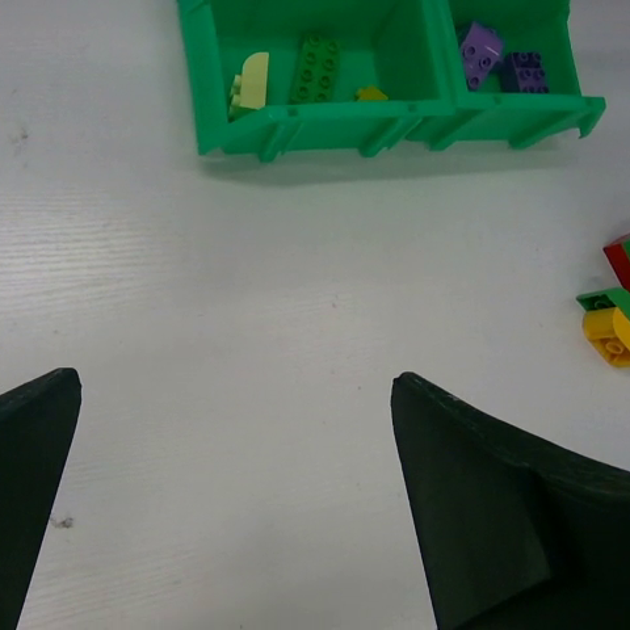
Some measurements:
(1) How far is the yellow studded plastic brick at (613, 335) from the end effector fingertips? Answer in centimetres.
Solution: 42.4
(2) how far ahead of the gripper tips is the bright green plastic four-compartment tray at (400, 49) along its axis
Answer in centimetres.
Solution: 34.4
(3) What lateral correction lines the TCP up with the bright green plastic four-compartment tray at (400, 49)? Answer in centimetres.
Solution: 12.3 to the right
